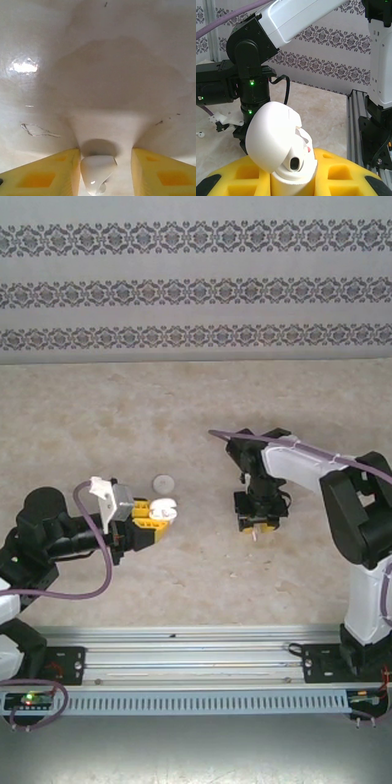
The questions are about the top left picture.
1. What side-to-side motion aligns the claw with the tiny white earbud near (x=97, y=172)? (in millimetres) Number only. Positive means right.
-4
